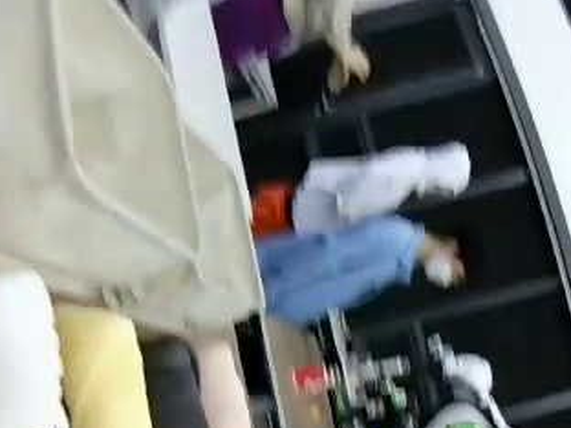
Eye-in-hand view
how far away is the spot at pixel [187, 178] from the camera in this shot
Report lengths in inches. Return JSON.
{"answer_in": 27.2}
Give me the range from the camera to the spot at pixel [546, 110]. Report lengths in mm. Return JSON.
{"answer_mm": 3689}
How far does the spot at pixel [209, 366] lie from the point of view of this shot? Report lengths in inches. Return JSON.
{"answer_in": 40.7}
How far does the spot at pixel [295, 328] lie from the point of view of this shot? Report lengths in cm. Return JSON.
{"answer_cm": 265.8}
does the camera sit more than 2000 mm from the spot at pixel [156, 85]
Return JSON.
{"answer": false}
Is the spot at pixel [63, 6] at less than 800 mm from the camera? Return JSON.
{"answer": true}
